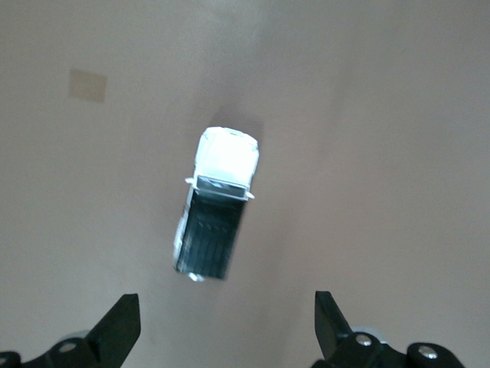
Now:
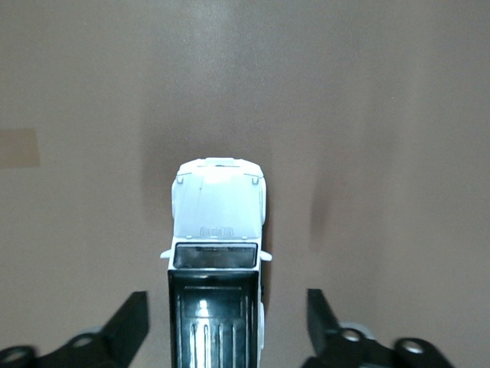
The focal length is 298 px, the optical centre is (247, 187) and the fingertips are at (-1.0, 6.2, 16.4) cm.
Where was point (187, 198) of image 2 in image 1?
[210, 149]
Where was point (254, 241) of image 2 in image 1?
[245, 185]
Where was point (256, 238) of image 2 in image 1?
[247, 184]
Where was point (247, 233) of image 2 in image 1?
[242, 179]
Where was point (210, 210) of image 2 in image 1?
[222, 160]
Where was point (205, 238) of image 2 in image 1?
[215, 176]
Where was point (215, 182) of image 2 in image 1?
[228, 144]
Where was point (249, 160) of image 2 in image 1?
[251, 136]
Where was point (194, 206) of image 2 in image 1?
[213, 155]
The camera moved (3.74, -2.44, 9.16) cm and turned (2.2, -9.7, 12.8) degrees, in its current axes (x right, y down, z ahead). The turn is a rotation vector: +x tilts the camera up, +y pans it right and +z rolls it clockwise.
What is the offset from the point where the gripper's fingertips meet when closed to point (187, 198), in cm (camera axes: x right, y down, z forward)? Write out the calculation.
Same point in image 1: (210, 149)
Lens distortion: small
With the camera's turn undone = (210, 149) rotated by (-2.2, 9.7, -12.8) degrees = (254, 164)
Disparity in x = 254 - 187 = 67 px
Pixels from centre = 254 - 247 = 7 px
Depth = (focal length * move right - pixels from centre * move ahead) / disparity = (298 * 3.74 - 7 * 9.16) / 67 = (1114.52 - 64.12) / 67 = 1050.4 / 67 = 15.7 cm
Right of the camera = (x - centre x) * depth / focal length = (187 - 247) * 15.7 / 298 = -3.2 cm
Down from the camera = (y - centre y) * depth / focal length = (198 - 187) * 15.7 / 298 = 0.6 cm
Offset = (right, down, depth) - fingertips = (-3.2, 0.6, 15.7) - (-1.0, 6.2, 16.4) = (-2.2, -5.6, -0.7) cm
Would closing now pinch that exact spot? no
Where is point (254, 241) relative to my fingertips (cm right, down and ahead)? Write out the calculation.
Same point in image 1: (245, 185)
Lens distortion: small
With the camera's turn undone = (245, 185) rotated by (-2.2, 9.7, -12.8) degrees = (296, 191)
Disparity in y = 191 - 241 = -50 px
Pixels from centre = 191 - 187 = 4 px
Depth = (focal length * move down - pixels from centre * move ahead) / disparity = (298 * (-2.44) - 4 * 9.16) / (-50) = (-727.12 - 36.64) / (-50) = -763.76 / (-50) = 15.3 cm
Right of the camera = (x - centre x) * depth / focal length = (254 - 247) * 15.3 / 298 = 0.4 cm
Down from the camera = (y - centre y) * depth / focal length = (241 - 187) * 15.3 / 298 = 2.8 cm
Offset = (right, down, depth) - fingertips = (0.4, 2.8, 15.3) - (-1.0, 6.2, 16.4) = (1.4, -3.4, -1.1) cm
Would closing now pinch that exact spot? no
